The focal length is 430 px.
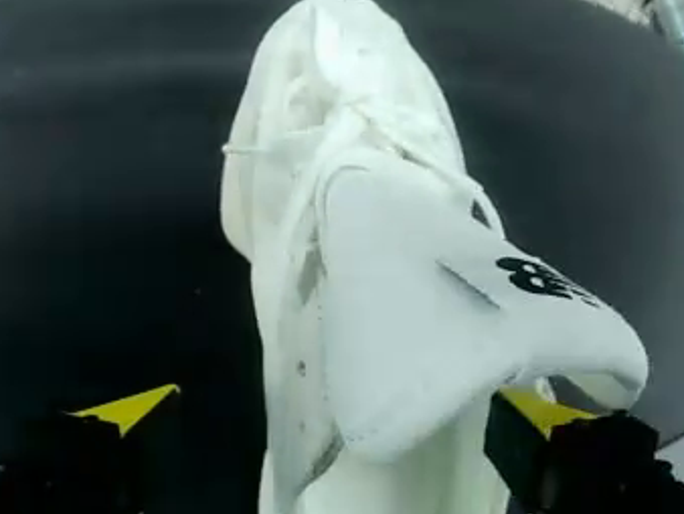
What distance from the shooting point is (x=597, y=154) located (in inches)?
9.63

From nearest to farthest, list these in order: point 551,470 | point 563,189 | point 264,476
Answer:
point 551,470 < point 264,476 < point 563,189

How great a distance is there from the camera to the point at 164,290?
19.0 centimetres

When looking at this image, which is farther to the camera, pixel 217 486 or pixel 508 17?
pixel 508 17

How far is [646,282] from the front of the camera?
243 millimetres

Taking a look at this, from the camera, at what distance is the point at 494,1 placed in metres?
0.243

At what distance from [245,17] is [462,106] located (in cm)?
13.4

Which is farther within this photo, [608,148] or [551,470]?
[608,148]

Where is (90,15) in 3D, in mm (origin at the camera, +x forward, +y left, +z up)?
(192, 151, 142)

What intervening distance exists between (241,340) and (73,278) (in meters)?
0.091

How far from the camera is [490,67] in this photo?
0.770 feet

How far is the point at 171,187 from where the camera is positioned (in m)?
0.194

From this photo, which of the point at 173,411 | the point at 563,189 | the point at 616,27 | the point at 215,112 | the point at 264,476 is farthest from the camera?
the point at 616,27

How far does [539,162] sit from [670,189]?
14.1 centimetres

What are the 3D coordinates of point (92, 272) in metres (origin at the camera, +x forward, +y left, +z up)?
(0.183, 0.122, -0.009)

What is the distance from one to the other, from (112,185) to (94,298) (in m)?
0.057

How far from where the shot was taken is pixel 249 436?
0.191 metres

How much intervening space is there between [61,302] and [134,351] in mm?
46

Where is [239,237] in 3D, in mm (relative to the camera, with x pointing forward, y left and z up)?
(190, 46, 8)

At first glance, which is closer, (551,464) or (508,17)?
(551,464)

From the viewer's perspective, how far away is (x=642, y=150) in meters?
0.256

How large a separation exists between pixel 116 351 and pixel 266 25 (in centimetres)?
19.0

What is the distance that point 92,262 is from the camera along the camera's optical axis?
0.604 ft
